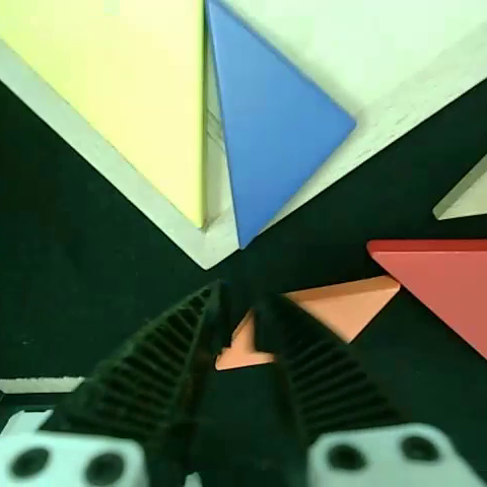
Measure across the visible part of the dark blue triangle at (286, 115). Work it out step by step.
Real size: about 3.2 cm
Opposite edges: (222, 124), (340, 108)
Size in the image = sqrt((340 - 222)^2 + (124 - 108)^2) = 119 px
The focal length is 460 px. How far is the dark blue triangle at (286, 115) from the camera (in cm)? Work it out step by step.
Distance from the camera = focal length * real size / size in the image = 460 * 3.2 / 119 = 12.4 cm
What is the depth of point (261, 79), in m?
0.119
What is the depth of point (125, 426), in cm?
8.3
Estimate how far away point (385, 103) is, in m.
0.126
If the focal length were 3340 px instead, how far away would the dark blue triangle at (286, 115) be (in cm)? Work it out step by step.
Distance from the camera = focal length * real size / size in the image = 3340 * 3.2 / 119 = 89.8 cm
